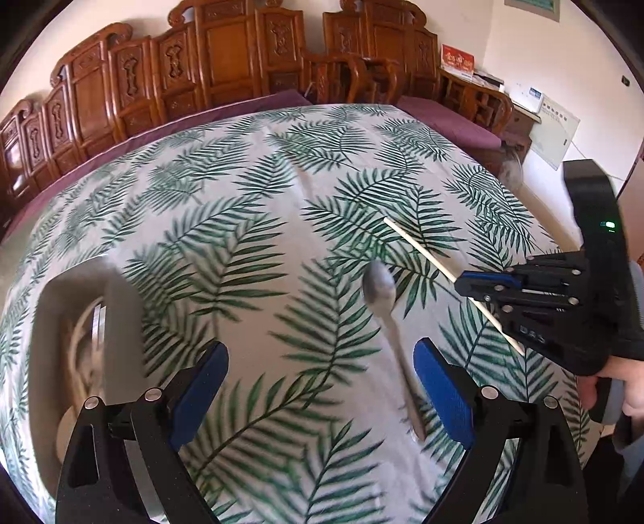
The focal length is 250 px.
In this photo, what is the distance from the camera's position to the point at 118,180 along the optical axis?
0.316 meters

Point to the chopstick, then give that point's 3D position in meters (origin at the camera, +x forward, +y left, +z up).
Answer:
(418, 246), at (0.232, -0.096, 0.028)

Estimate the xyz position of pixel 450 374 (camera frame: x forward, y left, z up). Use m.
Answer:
(0.084, -0.052, -0.040)

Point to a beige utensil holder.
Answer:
[76, 322]

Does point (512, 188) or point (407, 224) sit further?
point (512, 188)

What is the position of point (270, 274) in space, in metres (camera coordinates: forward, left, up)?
(0.210, 0.044, 0.000)

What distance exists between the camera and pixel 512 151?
1.082m

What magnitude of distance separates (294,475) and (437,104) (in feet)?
4.918

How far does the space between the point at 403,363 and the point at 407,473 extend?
8.3cm

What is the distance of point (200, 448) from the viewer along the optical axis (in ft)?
0.407

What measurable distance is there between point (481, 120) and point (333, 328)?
53.06 inches

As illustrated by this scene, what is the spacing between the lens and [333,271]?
0.701 feet

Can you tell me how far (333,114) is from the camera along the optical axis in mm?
453

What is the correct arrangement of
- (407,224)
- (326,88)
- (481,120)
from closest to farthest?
(407,224) < (326,88) < (481,120)

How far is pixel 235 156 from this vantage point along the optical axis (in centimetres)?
33.2

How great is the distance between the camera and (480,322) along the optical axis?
187 mm

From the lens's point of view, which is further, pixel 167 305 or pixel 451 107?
pixel 451 107

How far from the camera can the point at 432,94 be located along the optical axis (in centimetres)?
106.6

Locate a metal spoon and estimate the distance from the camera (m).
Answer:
(380, 288), 0.196 m

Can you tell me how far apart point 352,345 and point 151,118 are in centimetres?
124.8

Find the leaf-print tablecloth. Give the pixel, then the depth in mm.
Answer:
(262, 193), 275 mm
